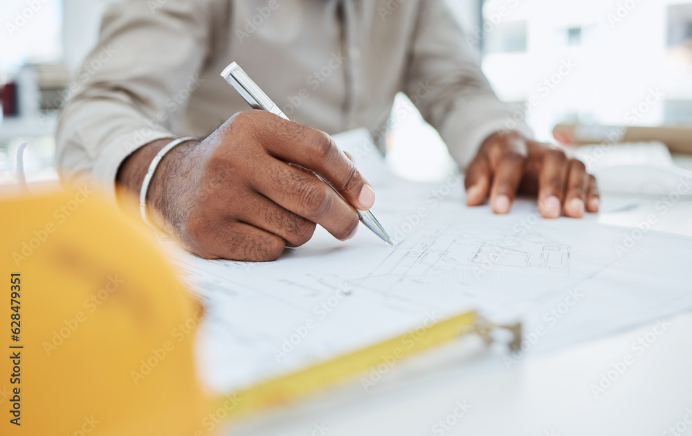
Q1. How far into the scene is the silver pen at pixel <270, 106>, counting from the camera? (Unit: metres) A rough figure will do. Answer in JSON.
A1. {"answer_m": 0.42}

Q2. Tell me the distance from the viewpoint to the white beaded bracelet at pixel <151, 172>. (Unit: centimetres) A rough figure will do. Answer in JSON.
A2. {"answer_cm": 44}

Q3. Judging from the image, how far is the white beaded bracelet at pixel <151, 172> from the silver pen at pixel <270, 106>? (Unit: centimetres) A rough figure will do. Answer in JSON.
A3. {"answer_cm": 9}

